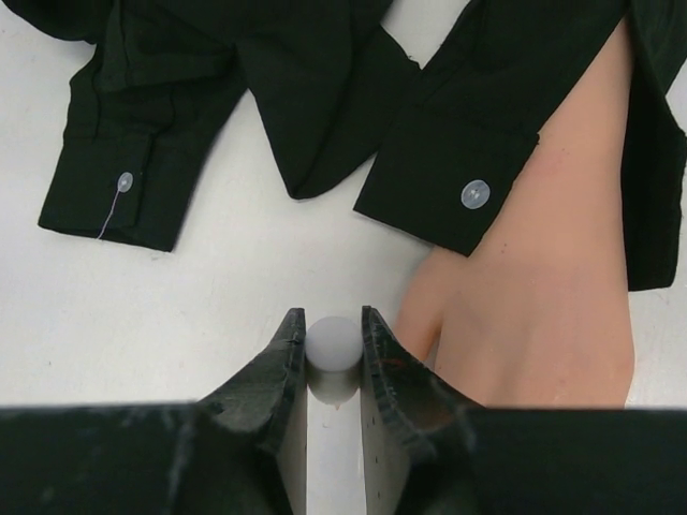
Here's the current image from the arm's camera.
Let me know the depth of the point at (604, 397). (Unit: m) Return JSON.
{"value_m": 0.158}
whats closer to the camera the point at (521, 37) or the point at (277, 94)
Return JSON.
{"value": "point at (521, 37)"}
which of the point at (309, 72) and the point at (283, 356) does the camera see from farther away
Return JSON.
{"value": "point at (309, 72)"}
For this image, determine the depth of the point at (192, 170). (Unit: m) Return JSON.
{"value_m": 0.248}
need distance the point at (309, 72) to the point at (354, 313)
(Unit: m) Return JSON.
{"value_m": 0.117}
Based on this photo, what's the distance between the point at (192, 170) and the point at (283, 356), in m? Return JSON.
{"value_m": 0.177}
In the actual world, the point at (277, 94) is how far from the point at (604, 397), in m? Return JSON.
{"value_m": 0.188}
